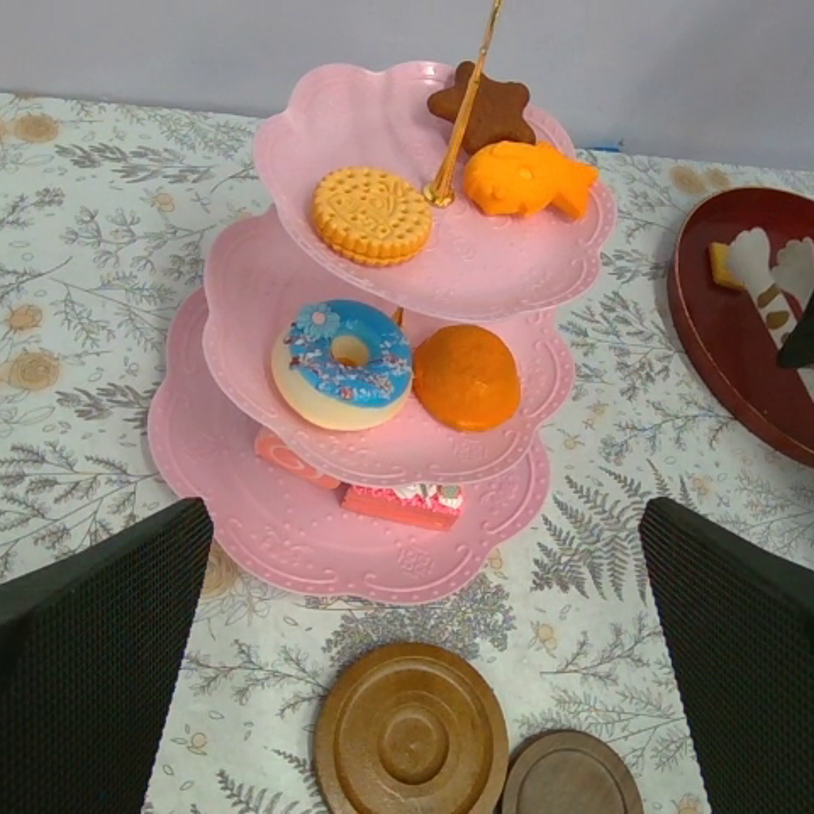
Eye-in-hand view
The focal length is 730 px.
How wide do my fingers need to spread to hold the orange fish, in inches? 1.3
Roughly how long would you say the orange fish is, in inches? 2.4
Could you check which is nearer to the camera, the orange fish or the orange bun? orange fish
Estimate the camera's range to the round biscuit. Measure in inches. 11.2
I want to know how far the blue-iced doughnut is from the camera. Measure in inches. 14.1
